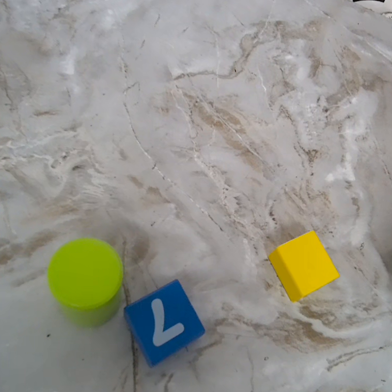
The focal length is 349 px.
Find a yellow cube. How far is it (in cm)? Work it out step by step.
Pixel: (303, 265)
Endpoints: (279, 278), (326, 252)
Size in pixels = √((326 - 279)² + (278 - 252)²) = 54 px
True size ≈ 3.2 cm
Depth = focal length × true size / size in pixels = 349 × 3.2 / 54 = 20.7 cm
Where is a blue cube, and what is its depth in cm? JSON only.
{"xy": [163, 321], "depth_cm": 17.0}
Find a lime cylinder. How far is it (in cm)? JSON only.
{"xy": [84, 279], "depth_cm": 14.5}
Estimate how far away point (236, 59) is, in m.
0.27
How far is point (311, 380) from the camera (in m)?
0.20
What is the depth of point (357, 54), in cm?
31.1
